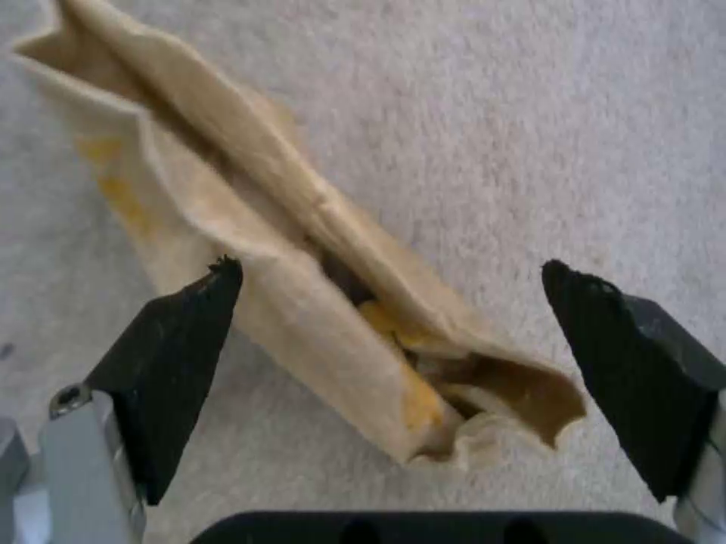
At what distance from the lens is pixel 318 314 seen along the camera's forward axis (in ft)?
0.366

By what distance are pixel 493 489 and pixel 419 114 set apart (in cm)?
14.6

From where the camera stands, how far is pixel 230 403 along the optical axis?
0.147m

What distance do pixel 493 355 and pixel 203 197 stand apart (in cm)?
9.5

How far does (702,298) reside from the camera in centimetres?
24.3

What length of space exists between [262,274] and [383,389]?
4.7 cm

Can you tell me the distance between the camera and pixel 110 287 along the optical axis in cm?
13.7

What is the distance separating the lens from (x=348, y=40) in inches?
7.00

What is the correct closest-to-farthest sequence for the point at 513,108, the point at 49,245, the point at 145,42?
the point at 145,42
the point at 49,245
the point at 513,108

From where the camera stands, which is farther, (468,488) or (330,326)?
(468,488)

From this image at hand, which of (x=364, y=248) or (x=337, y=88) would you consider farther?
(x=337, y=88)

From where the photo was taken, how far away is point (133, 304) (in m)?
0.139

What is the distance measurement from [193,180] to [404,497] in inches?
5.23

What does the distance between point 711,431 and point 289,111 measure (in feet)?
0.518

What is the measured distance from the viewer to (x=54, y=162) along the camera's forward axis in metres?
0.135

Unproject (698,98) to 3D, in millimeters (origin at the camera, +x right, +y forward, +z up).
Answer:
(239, 261, 94)

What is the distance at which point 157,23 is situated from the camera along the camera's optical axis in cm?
15.1

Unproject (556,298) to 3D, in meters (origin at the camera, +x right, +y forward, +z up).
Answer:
(0.061, 0.116, -0.006)

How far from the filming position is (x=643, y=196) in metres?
0.235

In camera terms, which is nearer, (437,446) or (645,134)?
(437,446)

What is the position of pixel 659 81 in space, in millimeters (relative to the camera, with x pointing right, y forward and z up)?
(202, 250, 98)

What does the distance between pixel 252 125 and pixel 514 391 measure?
10.5 centimetres

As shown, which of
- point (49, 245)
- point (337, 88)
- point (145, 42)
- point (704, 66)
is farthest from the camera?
point (704, 66)
